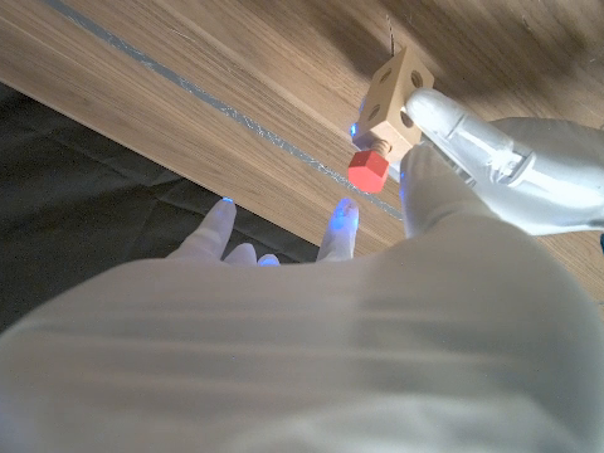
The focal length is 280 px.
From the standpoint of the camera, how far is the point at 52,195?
1.606ft

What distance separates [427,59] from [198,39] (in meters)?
0.236

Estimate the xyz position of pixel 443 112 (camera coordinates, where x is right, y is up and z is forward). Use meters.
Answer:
(0.080, 0.059, 0.160)

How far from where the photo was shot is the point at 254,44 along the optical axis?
0.295 meters

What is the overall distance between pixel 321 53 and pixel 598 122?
0.870 ft

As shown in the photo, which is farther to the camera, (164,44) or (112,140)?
(112,140)

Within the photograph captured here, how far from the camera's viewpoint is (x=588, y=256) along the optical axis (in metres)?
0.434

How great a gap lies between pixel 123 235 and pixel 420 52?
54.2 centimetres

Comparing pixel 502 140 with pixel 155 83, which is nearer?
pixel 502 140

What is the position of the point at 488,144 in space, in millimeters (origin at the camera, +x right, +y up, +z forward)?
(103, 42, 156)

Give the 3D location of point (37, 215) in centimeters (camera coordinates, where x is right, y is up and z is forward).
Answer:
(-45.0, 1.6, 47.4)

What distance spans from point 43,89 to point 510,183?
0.652 metres

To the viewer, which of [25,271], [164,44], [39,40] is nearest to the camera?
[164,44]

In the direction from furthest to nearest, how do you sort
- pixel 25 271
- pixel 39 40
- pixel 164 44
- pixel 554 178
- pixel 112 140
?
pixel 112 140 > pixel 25 271 > pixel 39 40 > pixel 164 44 > pixel 554 178

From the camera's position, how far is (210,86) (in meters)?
0.358

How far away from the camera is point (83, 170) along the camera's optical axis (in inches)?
20.42

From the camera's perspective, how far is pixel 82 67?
1.293 ft

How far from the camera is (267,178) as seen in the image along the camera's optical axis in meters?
0.502

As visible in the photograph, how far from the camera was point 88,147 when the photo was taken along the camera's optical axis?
1.733ft

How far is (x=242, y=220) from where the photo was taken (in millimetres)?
632

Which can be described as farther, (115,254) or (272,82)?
(115,254)

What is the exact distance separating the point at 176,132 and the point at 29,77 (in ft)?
0.779

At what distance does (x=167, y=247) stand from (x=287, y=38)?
42.8cm
